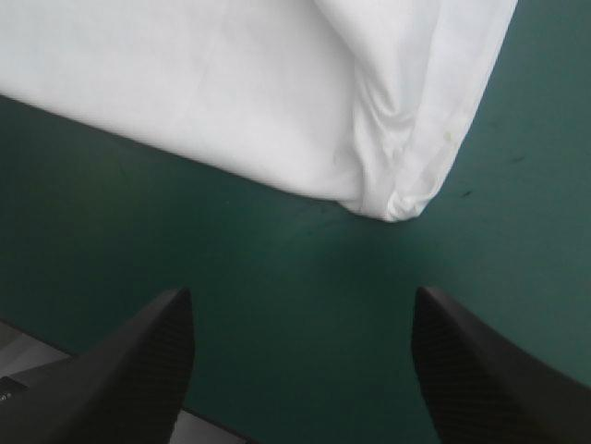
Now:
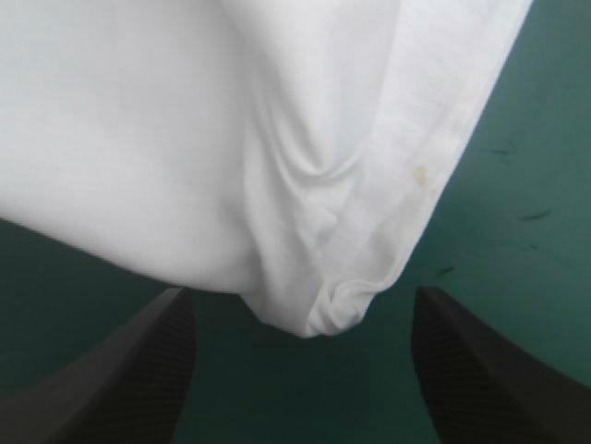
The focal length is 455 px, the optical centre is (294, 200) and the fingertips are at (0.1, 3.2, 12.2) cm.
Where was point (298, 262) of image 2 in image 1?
[383, 166]
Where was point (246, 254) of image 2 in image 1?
[354, 174]
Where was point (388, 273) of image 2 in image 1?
[432, 190]
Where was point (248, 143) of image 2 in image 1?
[356, 109]
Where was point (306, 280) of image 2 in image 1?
[387, 178]
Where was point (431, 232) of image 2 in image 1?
[455, 173]
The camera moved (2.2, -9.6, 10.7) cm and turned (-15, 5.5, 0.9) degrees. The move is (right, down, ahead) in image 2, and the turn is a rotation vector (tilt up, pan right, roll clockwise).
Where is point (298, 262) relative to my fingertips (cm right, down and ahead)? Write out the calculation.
In image 1: (383, 166)
Lens distortion: small
With the camera's turn undone = (383, 166) rotated by (15, -5.5, -0.9) degrees = (340, 41)
Shift in y = 41 − 262 = -221 px
Pixels from centre = 41 − 200 = -159 px
Depth = (focal length × move down − pixels from centre × move ahead) ÷ shift = (455 × (-9.6) − (-159) × 10.7) ÷ (-221) = (-4368 − (-1701.3)) ÷ (-221) = -2666.7 ÷ (-221) = 12.1 cm
Right of the camera = (x − centre x) × depth ÷ focal length = (298 − 294) × 12.1 ÷ 455 = 0.1 cm
Down from the camera = (y − centre y) × depth ÷ focal length = (262 − 200) × 12.1 ÷ 455 = 1.6 cm
From the fingertips = (right, down, depth) − fingertips = (0.1, 1.6, 12.1) − (0.1, 3.2, 12.2) = (0.0, -1.6, -0.1) cm
Would closing now pinch that exact spot? maybe
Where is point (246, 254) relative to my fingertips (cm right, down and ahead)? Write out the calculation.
In image 1: (354, 174)
Lens distortion: small
With the camera's turn undone = (354, 174) rotated by (15, -5.5, -0.9) degrees = (310, 50)
Shift in y = 50 − 254 = -204 px
Pixels from centre = 50 − 200 = -150 px
Depth = (focal length × move down − pixels from centre × move ahead) ÷ shift = (455 × (-9.6) − (-150) × 10.7) ÷ (-204) = (-4368 − (-1605)) ÷ (-204) = -2763 ÷ (-204) = 13.5 cm
Right of the camera = (x − centre x) × depth ÷ focal length = (246 − 294) × 13.5 ÷ 455 = -1.4 cm
Down from the camera = (y − centre y) × depth ÷ focal length = (254 − 200) × 13.5 ÷ 455 = 1.6 cm
From the fingertips = (right, down, depth) − fingertips = (-1.4, 1.6, 13.5) − (0.1, 3.2, 12.2) = (-1.5, -1.6, 1.3) cm
Would closing now pinch that exact spot? no
